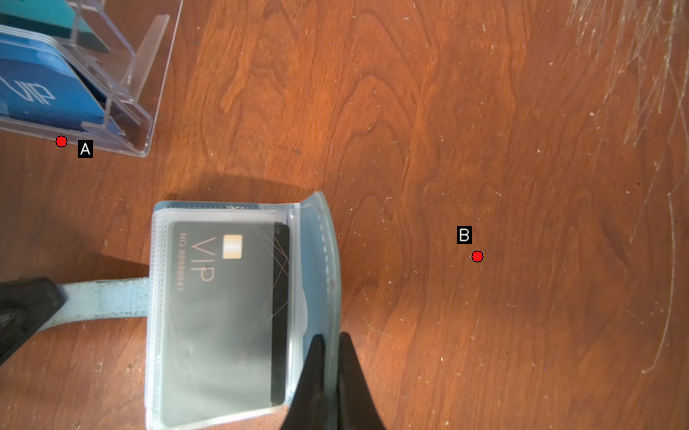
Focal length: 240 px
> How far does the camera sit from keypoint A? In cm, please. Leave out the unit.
14.5
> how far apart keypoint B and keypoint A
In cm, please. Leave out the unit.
26.6
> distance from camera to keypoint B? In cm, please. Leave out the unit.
15.8
